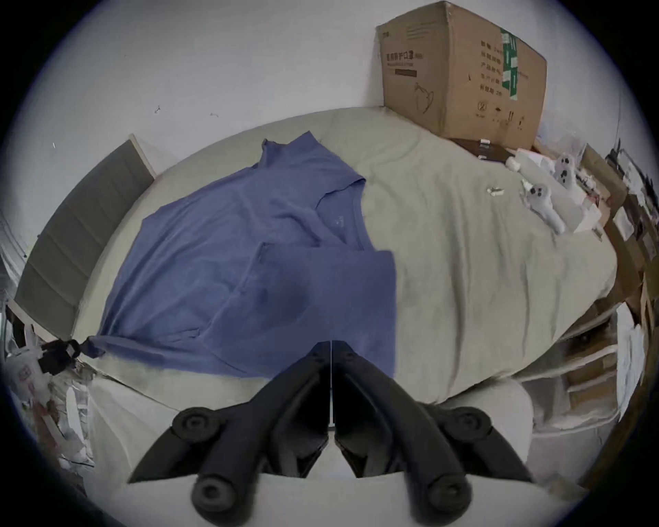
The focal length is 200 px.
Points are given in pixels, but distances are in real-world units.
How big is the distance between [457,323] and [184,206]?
2.063 ft

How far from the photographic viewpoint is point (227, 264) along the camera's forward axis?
266 mm

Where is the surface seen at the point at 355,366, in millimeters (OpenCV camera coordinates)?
(12, 46, 79)

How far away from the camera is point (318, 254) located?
9.58 inches

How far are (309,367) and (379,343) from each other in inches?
4.54

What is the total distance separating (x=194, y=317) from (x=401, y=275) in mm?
272

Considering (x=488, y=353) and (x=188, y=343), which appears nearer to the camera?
(x=488, y=353)

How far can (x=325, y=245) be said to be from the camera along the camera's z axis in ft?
0.833

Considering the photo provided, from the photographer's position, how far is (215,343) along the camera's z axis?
0.626ft

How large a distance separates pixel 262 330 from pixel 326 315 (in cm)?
7.2

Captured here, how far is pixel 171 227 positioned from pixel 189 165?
22.56 inches

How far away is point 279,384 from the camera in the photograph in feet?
0.222

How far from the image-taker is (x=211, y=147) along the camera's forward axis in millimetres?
803

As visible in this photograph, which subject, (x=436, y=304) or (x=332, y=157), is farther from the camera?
(x=332, y=157)

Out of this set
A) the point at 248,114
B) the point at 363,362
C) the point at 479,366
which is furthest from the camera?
the point at 248,114

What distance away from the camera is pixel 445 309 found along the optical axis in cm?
18.2

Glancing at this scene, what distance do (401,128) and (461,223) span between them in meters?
0.481

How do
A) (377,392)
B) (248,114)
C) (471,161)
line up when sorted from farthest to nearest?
(248,114), (471,161), (377,392)

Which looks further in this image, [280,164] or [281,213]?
[280,164]

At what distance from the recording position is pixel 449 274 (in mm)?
204

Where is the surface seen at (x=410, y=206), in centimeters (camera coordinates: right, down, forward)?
(12.7, -9.1, 28.2)

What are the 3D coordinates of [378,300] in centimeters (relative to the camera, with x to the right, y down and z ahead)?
(5.2, 3.9, 20.1)

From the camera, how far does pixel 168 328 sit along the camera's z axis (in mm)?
209
